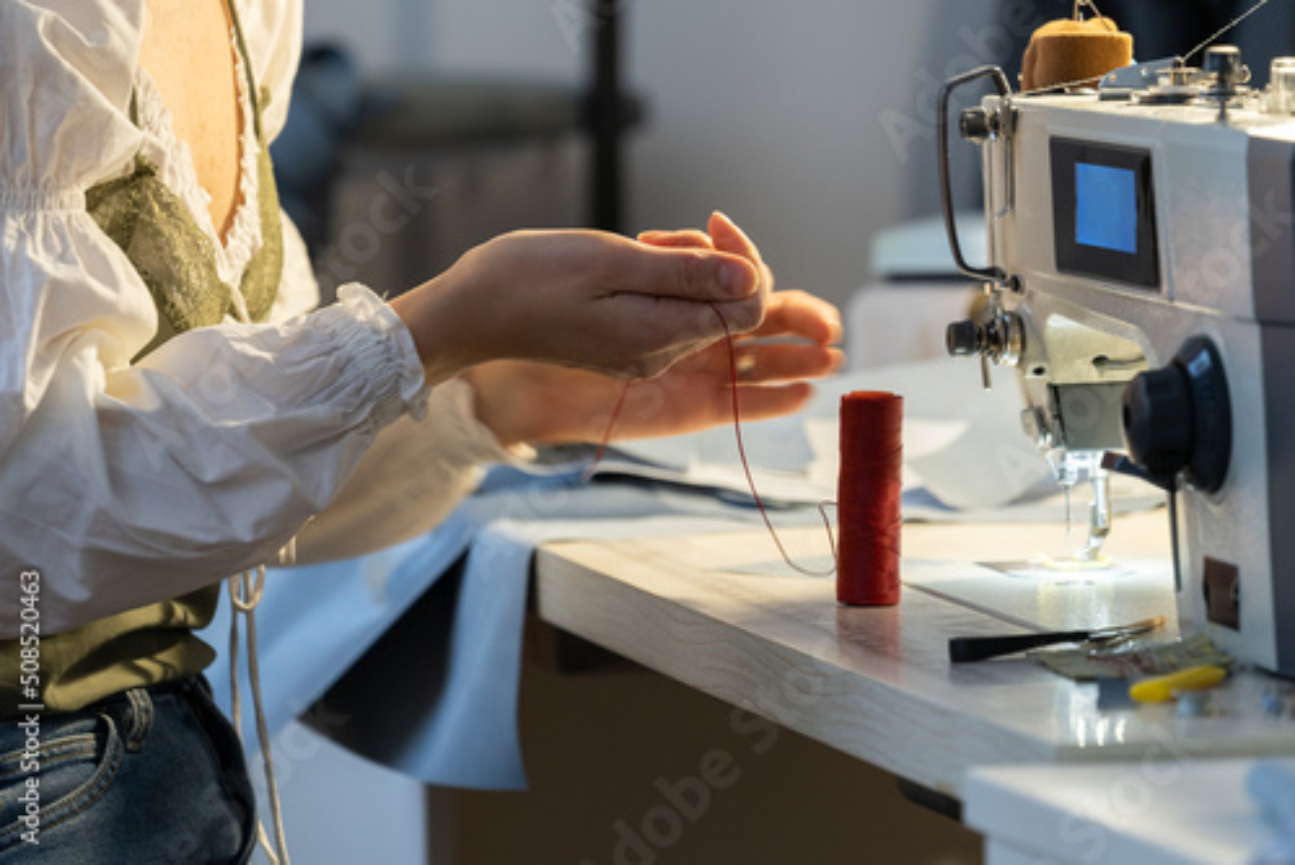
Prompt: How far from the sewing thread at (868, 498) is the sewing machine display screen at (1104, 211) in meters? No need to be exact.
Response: 0.2

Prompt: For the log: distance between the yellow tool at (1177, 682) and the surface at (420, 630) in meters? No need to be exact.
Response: 0.7

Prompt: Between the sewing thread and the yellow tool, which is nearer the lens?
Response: yellow tool

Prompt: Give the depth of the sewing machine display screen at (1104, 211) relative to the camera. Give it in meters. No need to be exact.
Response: 1.4

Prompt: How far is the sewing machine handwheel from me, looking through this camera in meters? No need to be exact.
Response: 1.3

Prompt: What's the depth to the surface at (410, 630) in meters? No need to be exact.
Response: 1.9

